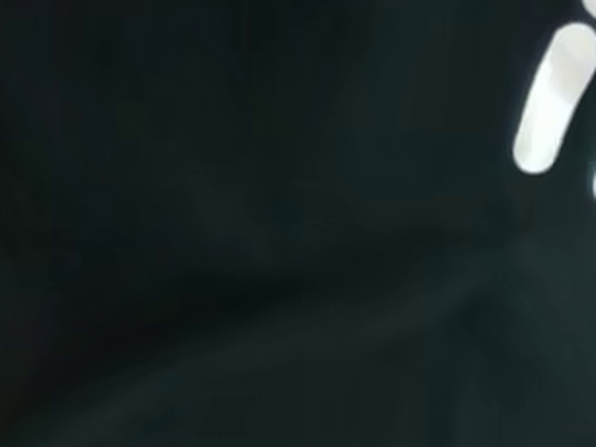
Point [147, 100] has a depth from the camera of 27.7 centimetres.
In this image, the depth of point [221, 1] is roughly 27.8 centimetres.
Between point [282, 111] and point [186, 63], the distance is 2.5 centimetres.
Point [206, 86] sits 27.6 centimetres from the camera.
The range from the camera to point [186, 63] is 27.7 centimetres.
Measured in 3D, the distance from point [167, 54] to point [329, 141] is 4.3 centimetres.
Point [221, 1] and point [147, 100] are 2.9 centimetres apart.
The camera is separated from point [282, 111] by 27.6 centimetres.
